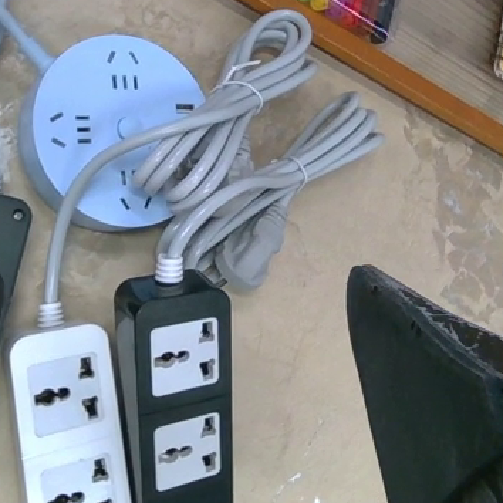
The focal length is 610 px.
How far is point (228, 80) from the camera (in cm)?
35.8
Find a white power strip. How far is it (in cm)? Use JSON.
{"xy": [58, 360], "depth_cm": 29.6}
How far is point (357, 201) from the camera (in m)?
0.429
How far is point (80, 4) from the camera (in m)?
0.379
